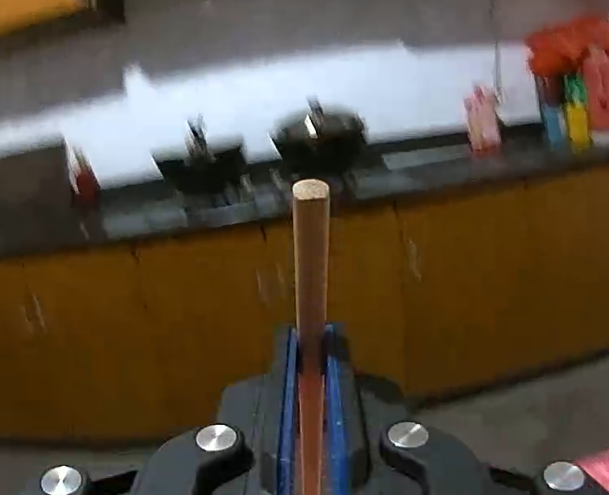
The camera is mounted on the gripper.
1. Kindly provide the distance between the spot at (52,405) and the spot at (172,120). (in feet) Leave out the unit.
3.8
2. Which object lies further away from the lens, the spot at (172,120) or the spot at (52,405)?
spot at (172,120)
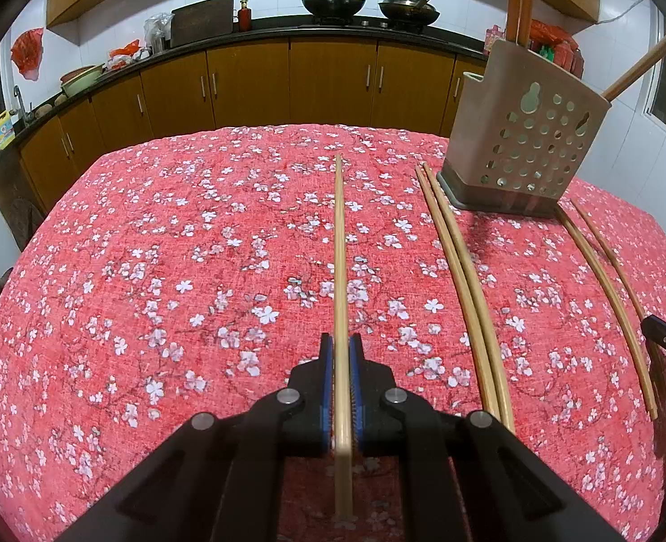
3. Kindly provide the distance between the perforated holder near (523,139) and the spot at (290,269). (in feet) Leave out the unit.
0.6
4. Which object lies further away from the lens, the floral bench near (161,261) or the spot at (161,393)?
floral bench near (161,261)
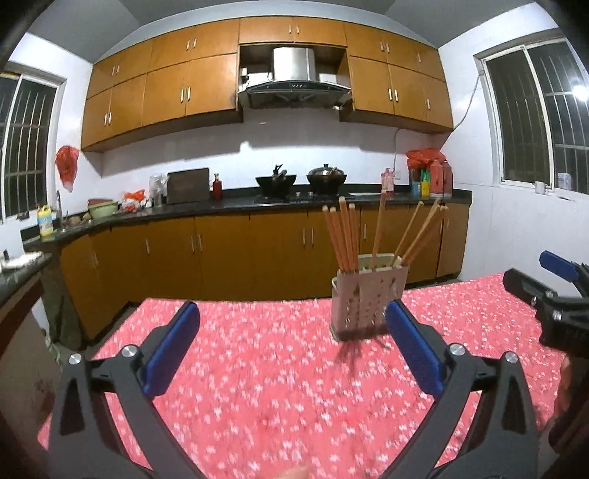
5. Kindly provide the distance between the perforated pale utensil holder near (368,299) and the spot at (225,185). (in feet) Leave out the unit.
6.0
6. Which object lies further away from the lens, the perforated pale utensil holder near (368,299) or the red flowered tablecloth near (280,387)?
perforated pale utensil holder
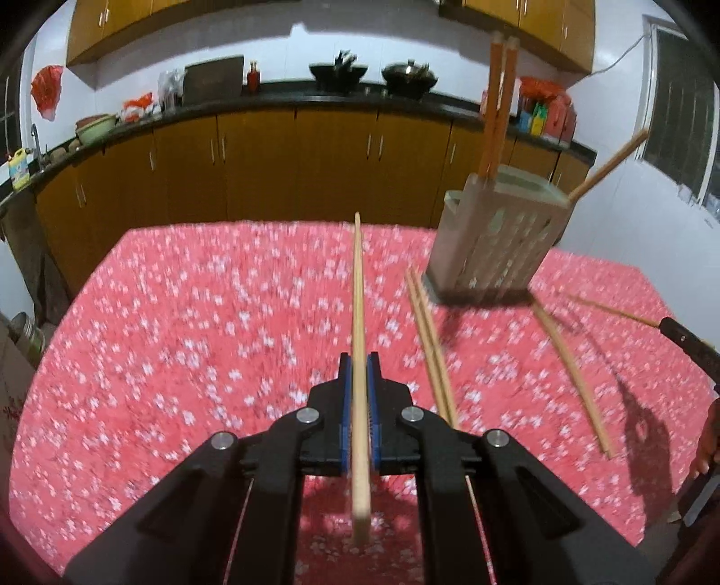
7. Kindly provide the distance between the red flowered tablecloth near (203,338) and the single near (574,378). (in feet) Leave out the unit.
1.3
8. Which object lies further away from the lens, the beige perforated utensil holder near (491,243) or the spot at (179,387)?
beige perforated utensil holder near (491,243)
